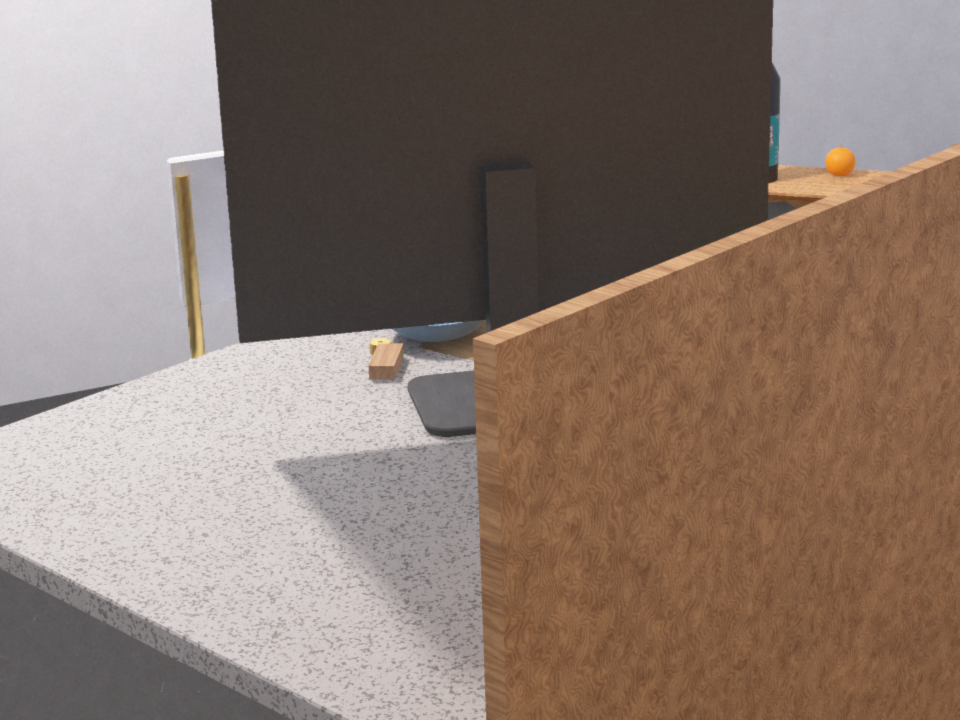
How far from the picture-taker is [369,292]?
200.9 centimetres

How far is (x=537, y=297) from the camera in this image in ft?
6.635

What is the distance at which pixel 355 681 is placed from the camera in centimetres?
152.6

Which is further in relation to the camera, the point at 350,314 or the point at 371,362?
the point at 371,362

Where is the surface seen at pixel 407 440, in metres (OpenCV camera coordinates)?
(-0.079, 0.088, 1.998)

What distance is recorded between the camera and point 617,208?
203.4 cm

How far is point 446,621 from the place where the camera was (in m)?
1.617

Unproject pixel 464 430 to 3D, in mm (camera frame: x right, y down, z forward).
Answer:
(-17, 77, 2000)

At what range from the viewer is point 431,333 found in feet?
7.358

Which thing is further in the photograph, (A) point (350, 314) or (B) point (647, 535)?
(A) point (350, 314)

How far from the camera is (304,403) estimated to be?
2.108 metres

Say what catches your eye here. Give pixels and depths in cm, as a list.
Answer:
- block (386, 361): 217.7 cm

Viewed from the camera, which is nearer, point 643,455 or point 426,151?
point 643,455

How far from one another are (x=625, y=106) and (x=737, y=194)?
0.171 m

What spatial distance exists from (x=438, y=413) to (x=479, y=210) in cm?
23.1

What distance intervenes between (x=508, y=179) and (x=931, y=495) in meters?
0.562

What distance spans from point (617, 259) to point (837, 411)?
0.530 meters

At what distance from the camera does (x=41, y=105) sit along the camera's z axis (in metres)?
4.353
